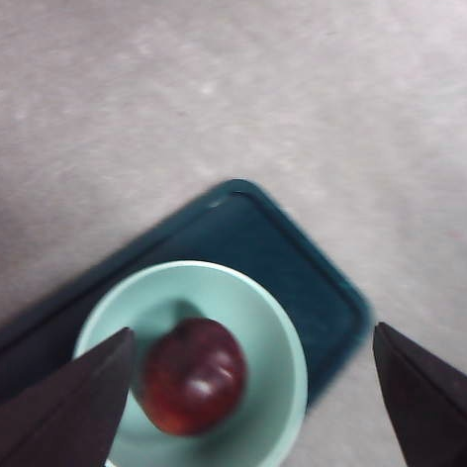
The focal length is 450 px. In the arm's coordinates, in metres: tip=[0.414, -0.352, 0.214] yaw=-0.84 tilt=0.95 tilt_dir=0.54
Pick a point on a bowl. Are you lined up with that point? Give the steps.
Bowl: pixel (272, 327)
Spot straight below the gripper: (185, 429)
Offset right in the image ≈ 0.046 m
Offset up in the image ≈ 0.057 m
Image right, in the arm's axes = (cos(yaw), sin(yaw)) = (cos(-0.84), sin(-0.84)) = (0.667, -0.745)
Image up, in the arm's axes = (-sin(yaw), cos(yaw)) = (0.745, 0.667)
Move = offset right * image right + offset up * image up = 0.046 * (0.667, -0.745) + 0.057 * (0.745, 0.667) = (0.073, 0.004) m
New position = tip + move = (0.414, -0.352) + (0.073, 0.004) = (0.487, -0.348) m
Length of the move = sqrt(0.073^2 + 0.004^2) = 0.073 m
Lined up (within 0.02 m)? 0.073 >= 0.02, so no
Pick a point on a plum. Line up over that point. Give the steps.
Plum: pixel (195, 376)
Spot straight below the gripper: (185, 429)
Offset right in the image ≈ 0.001 m
Offset up in the image ≈ 0.025 m
Image right, in the arm's axes = (cos(yaw), sin(yaw)) = (cos(-0.84), sin(-0.84)) = (0.667, -0.745)
Image up, in the arm's axes = (-sin(yaw), cos(yaw)) = (0.745, 0.667)
Move = offset right * image right + offset up * image up = 0.001 * (0.667, -0.745) + 0.025 * (0.745, 0.667) = (0.019, 0.016) m
New position = tip + move = (0.414, -0.352) + (0.019, 0.016) = (0.433, -0.336) m
Length of the move = sqrt(0.019^2 + 0.016^2) = 0.025 m
Lined up before the move (within 0.02 m)? 0.025 >= 0.02, so no
